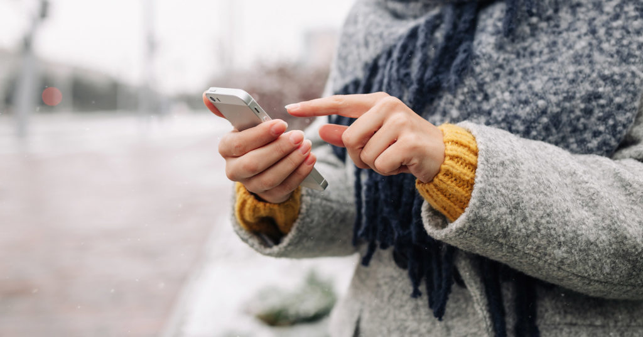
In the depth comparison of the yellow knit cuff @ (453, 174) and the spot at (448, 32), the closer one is the yellow knit cuff @ (453, 174).
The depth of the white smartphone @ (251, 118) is 0.472 m.
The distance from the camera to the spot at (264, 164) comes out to 0.477 m.
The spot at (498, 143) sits 0.447 m from the camera.
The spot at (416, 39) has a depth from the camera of 0.572 m.
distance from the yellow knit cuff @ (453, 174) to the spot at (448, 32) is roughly 0.177 m
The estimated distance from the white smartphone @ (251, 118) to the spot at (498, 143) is 0.202 m.
